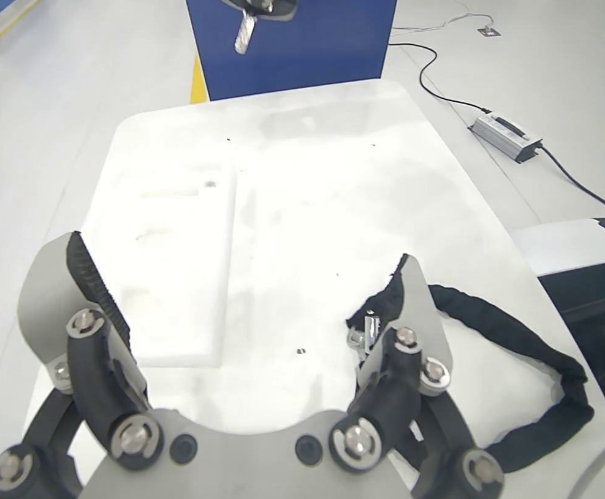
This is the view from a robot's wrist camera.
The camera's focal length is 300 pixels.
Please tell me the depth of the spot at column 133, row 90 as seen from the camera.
172.0 centimeters.
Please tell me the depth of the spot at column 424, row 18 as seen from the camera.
223.3 centimeters.
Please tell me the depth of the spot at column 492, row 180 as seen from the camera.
133.0 centimeters.
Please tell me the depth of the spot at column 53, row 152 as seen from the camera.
138.6 centimeters.
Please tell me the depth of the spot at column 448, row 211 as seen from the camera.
43.8 centimeters.
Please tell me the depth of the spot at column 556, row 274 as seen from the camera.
67.9 centimeters.
